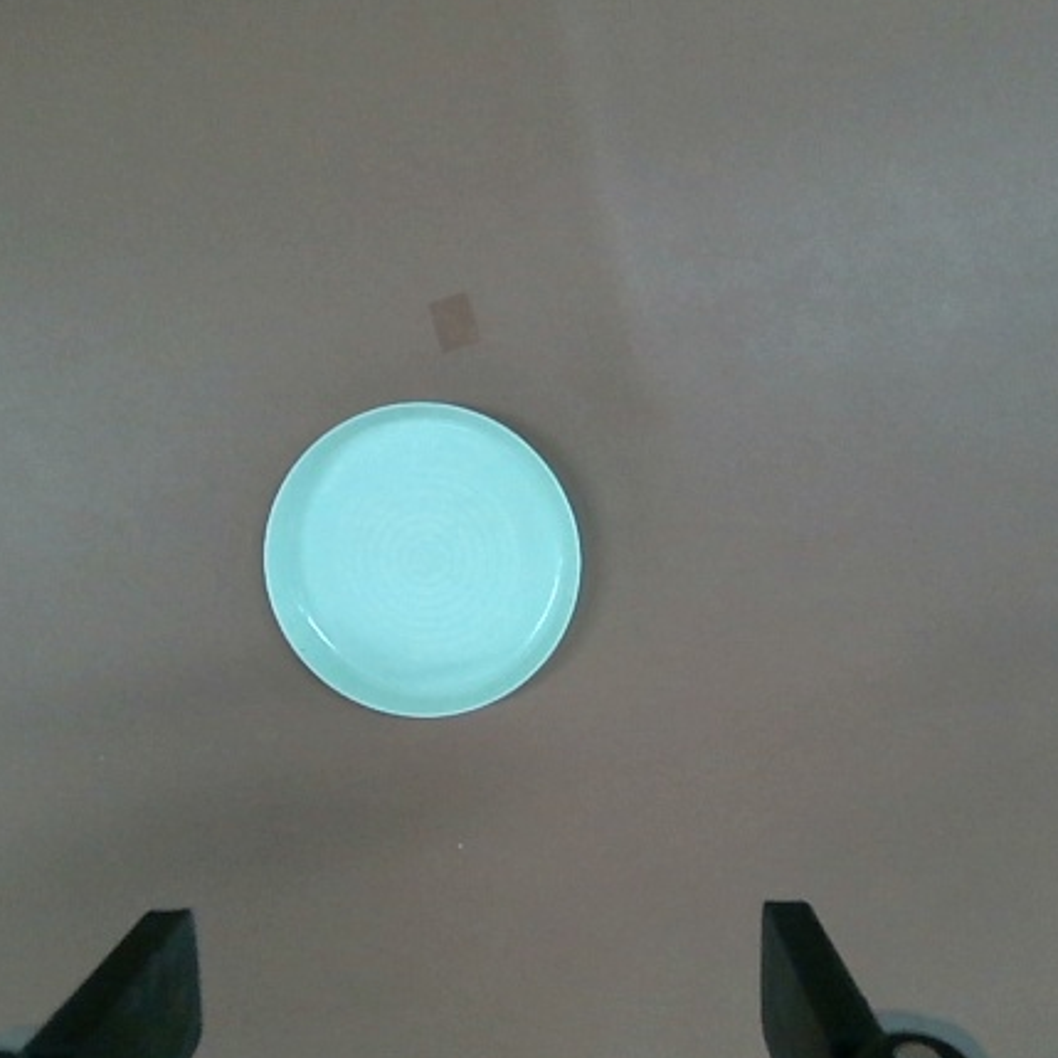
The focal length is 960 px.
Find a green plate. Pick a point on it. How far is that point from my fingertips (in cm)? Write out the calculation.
Where the fingertips would meet: at (485, 924), depth ≈ 16.4 cm
Green plate: at (420, 561), depth ≈ 57.2 cm
Ahead = object depth - fingertip depth = 57.2 - 16.4 = 40.8 cm
Right of the fingertips ≈ -6.4 cm
Down from the fingertips ≈ -6.3 cm
Total distance = sqrt(ahead^2 + right^2 + down^2) = sqrt(40.8^2 + (-6.4)^2 + (-6.3)^2) = 41.8 cm
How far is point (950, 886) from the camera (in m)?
0.594
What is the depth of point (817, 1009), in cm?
11.7
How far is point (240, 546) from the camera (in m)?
0.574
